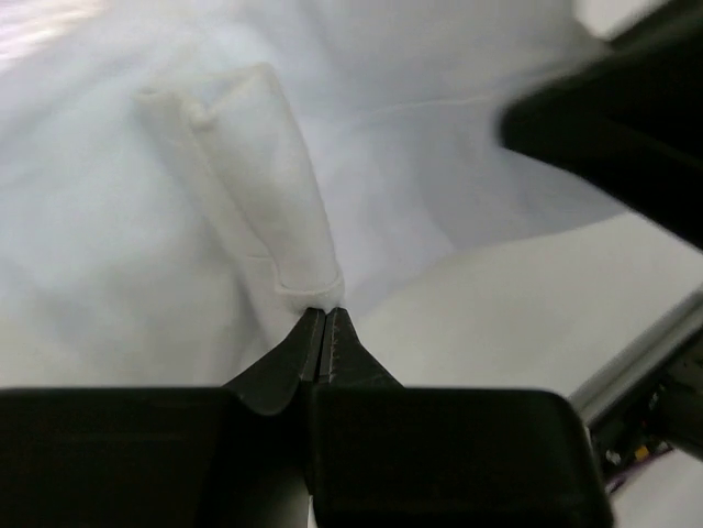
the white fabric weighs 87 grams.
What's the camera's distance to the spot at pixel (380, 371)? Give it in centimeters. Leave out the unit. 8.9
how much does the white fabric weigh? 87 grams
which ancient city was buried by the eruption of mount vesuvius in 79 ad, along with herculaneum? pompeii
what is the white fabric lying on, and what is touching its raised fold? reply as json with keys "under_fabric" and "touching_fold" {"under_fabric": "white surface", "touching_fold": "black gripper tips"}
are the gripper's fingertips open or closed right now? closed, tips together
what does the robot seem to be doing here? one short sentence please it seems to be picking up or folding a piece of white cloth.
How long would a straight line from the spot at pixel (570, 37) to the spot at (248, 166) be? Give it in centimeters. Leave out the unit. 13.7
